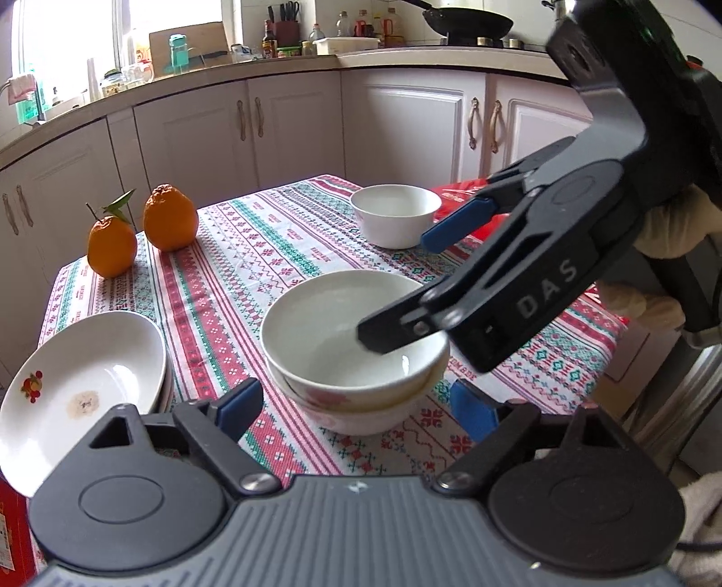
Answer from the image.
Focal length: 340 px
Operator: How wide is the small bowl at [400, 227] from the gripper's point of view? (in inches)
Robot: 3.4 inches.
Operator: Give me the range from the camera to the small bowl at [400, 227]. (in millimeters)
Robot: 354 millimeters.
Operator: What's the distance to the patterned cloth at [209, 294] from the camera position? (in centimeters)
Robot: 33.5 centimeters.
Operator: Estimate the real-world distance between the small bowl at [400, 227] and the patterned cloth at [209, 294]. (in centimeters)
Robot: 21.7 centimeters.
